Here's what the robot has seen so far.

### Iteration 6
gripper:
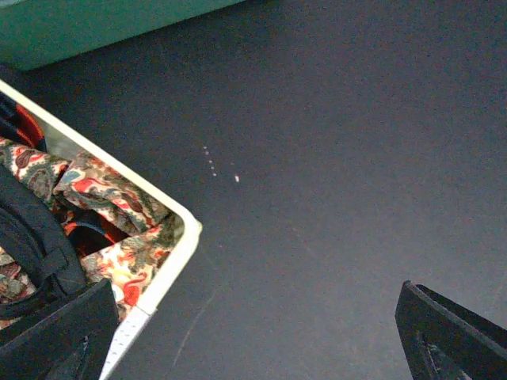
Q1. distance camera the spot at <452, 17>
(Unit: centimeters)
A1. The spot at <452, 17> sits 29.2 centimeters from the camera.


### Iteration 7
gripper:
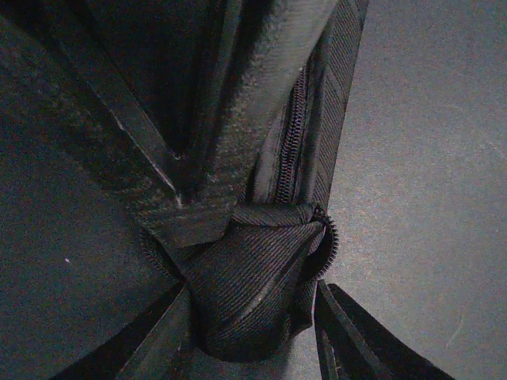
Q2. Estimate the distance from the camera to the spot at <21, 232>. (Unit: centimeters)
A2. The camera is separated from the spot at <21, 232> by 9.1 centimeters.

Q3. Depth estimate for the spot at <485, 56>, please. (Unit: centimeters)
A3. The spot at <485, 56> is at a depth of 12.3 centimeters.

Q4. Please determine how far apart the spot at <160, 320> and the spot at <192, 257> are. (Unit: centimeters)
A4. The 3D distance between the spot at <160, 320> and the spot at <192, 257> comes to 1.8 centimeters.

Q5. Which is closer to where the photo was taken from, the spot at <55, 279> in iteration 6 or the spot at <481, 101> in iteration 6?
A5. Between the spot at <55, 279> in iteration 6 and the spot at <481, 101> in iteration 6, the one more in the foreground is the spot at <55, 279> in iteration 6.


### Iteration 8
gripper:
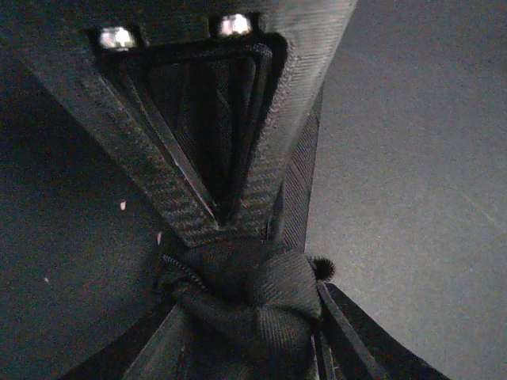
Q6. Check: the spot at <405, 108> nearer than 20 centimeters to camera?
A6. yes

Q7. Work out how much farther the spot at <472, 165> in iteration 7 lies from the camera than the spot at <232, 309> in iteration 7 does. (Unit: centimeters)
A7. The distance from the camera to the spot at <472, 165> in iteration 7 exceeds that to the spot at <232, 309> in iteration 7 by 4.0 centimeters.

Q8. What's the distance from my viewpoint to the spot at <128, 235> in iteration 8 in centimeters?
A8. The spot at <128, 235> in iteration 8 has a depth from the camera of 10.3 centimeters.

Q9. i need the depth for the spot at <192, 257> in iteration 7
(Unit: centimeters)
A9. From the look of it, the spot at <192, 257> in iteration 7 is 8.4 centimeters from the camera.

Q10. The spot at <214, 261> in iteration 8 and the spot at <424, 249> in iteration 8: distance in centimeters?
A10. The spot at <424, 249> in iteration 8 lies at a distance from the spot at <214, 261> in iteration 8 of about 8.5 centimeters.

